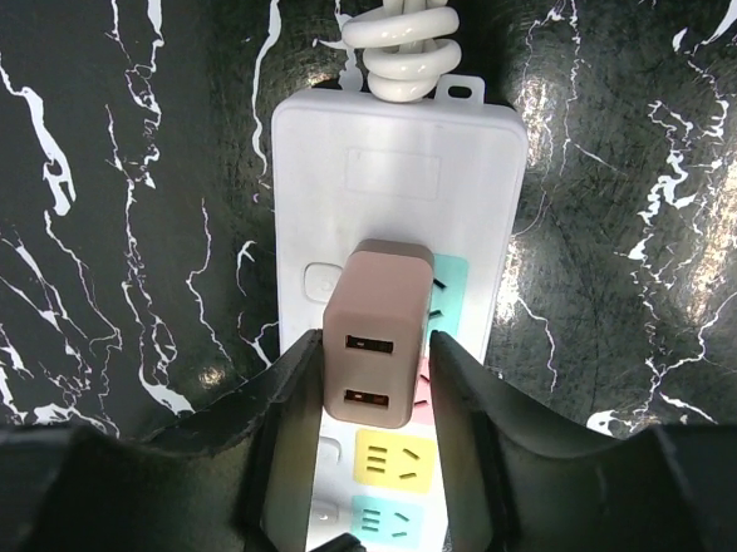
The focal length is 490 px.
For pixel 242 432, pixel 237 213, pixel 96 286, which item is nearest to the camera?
pixel 242 432

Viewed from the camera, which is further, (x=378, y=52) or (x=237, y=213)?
(x=237, y=213)

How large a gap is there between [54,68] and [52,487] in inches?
8.02

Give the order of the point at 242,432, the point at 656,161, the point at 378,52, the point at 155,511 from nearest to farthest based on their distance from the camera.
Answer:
the point at 155,511, the point at 242,432, the point at 378,52, the point at 656,161

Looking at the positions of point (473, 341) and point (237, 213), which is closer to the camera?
point (473, 341)

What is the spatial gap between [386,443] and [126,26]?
0.186m

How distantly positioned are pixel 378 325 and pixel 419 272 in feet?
0.082

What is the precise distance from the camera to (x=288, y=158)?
15.3 cm

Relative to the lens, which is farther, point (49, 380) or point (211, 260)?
point (49, 380)

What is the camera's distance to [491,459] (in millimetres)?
67

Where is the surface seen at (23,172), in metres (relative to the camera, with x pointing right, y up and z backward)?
(-0.146, 0.044, -0.210)

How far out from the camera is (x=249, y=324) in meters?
0.227

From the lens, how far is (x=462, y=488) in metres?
0.088

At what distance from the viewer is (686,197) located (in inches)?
6.62

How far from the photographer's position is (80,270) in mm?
229

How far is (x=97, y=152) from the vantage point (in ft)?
0.655

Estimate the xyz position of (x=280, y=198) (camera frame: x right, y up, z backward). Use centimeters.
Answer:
(-2.9, 2.5, -16.1)

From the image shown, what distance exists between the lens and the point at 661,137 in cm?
16.1

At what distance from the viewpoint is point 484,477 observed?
70 mm

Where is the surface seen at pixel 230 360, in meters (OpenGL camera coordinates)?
(-0.067, -0.041, -0.239)

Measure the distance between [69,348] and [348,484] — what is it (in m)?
0.159

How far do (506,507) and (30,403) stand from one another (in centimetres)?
30.6

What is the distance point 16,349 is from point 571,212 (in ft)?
0.918
